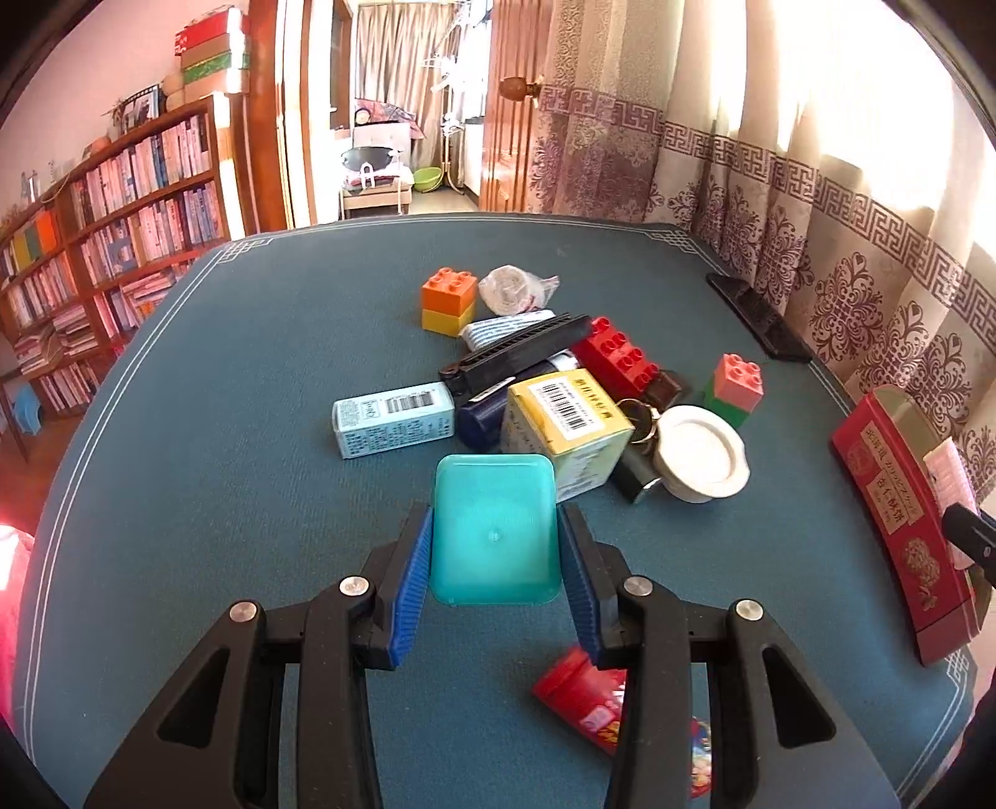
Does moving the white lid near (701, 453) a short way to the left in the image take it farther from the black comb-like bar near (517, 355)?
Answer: no
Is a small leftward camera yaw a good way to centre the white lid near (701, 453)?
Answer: no
